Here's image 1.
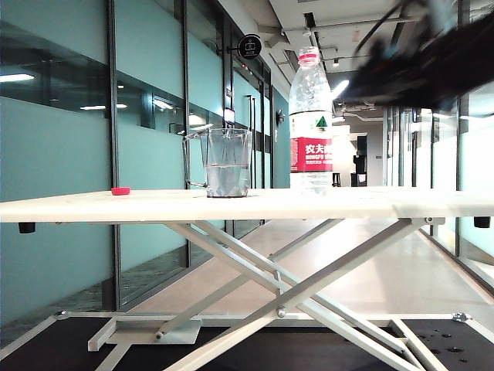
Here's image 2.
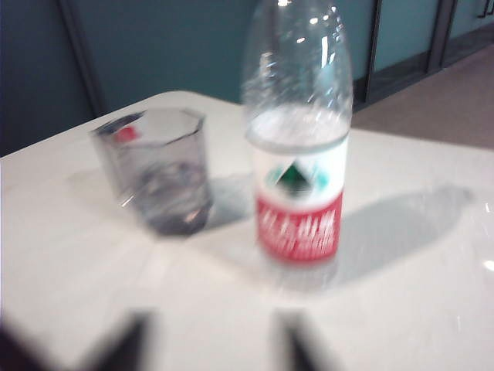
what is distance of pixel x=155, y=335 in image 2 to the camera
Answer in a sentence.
The camera is separated from pixel x=155, y=335 in image 2 by 24.8 cm.
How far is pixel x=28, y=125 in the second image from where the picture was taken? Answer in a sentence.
Relative to the camera, pixel x=28, y=125 in the second image sits at a depth of 124.9 cm.
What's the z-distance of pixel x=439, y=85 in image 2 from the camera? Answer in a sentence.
The distance between the camera and pixel x=439, y=85 in image 2 comes out to 275.3 cm.
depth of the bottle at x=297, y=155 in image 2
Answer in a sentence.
Along the camera's viewing axis, the bottle at x=297, y=155 in image 2 is 19.2 cm out.
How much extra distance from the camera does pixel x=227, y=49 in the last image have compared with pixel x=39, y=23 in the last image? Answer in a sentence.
Compared with pixel x=39, y=23 in the last image, pixel x=227, y=49 in the last image is farther from the lens by 64.0 cm.
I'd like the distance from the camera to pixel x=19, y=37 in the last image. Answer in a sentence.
From where the picture was taken, pixel x=19, y=37 in the last image is about 113.6 cm away.
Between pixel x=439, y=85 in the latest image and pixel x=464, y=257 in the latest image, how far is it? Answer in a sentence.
A straight line from pixel x=464, y=257 in the latest image to pixel x=439, y=85 in the latest image would be 290.3 cm long.
